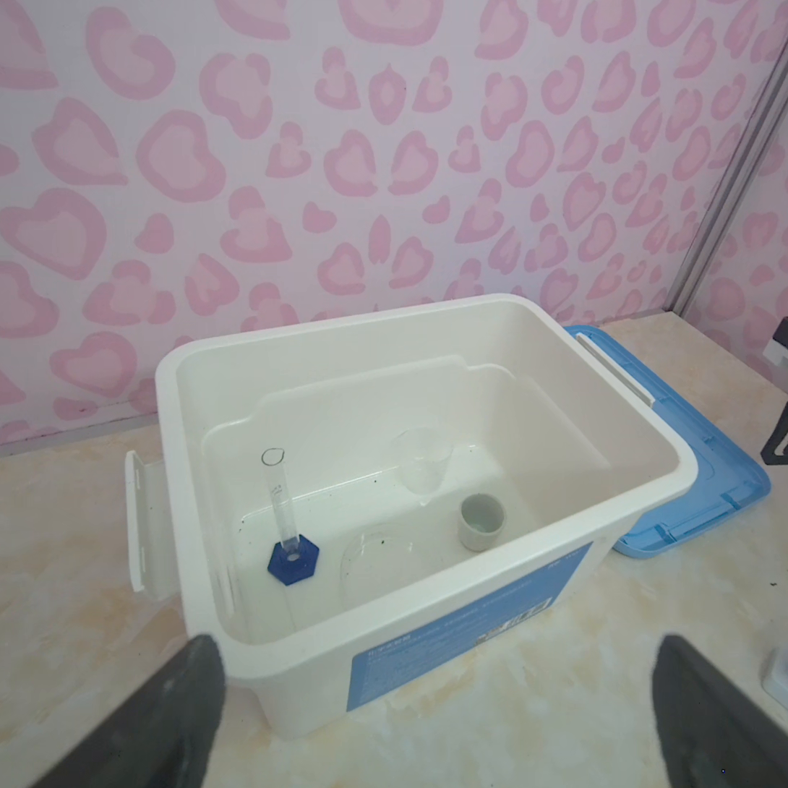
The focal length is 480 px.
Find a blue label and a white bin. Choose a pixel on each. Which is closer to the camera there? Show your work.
Blue label: at (409, 655), depth ≈ 30.8 cm
White bin: at (476, 369), depth ≈ 49.3 cm
Depths: 30.8 < 49.3
Closer to the camera: blue label
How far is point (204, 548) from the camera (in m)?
0.236
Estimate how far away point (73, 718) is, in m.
0.324
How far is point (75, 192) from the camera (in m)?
0.409
